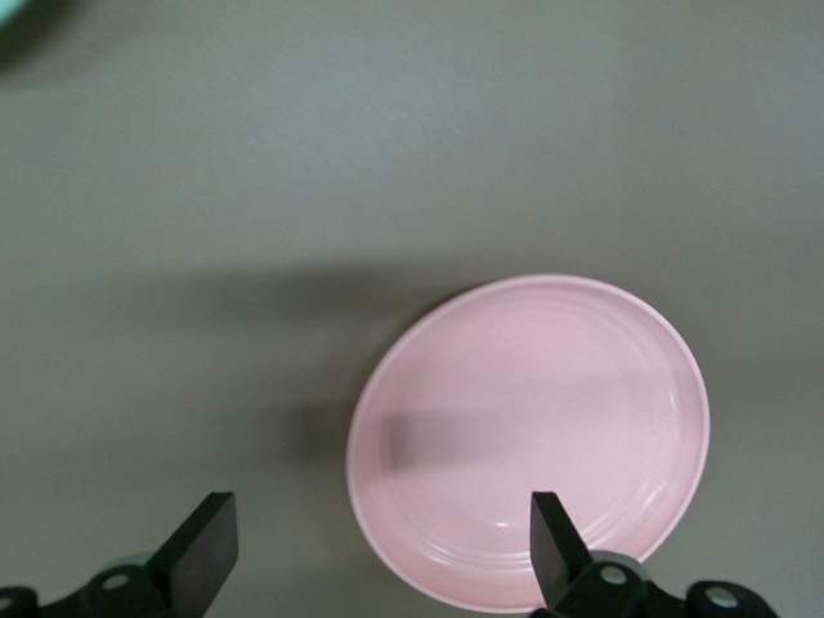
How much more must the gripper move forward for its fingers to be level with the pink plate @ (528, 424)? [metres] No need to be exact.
0.12 metres
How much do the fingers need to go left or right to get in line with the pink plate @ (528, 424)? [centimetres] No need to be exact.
7 centimetres to the right
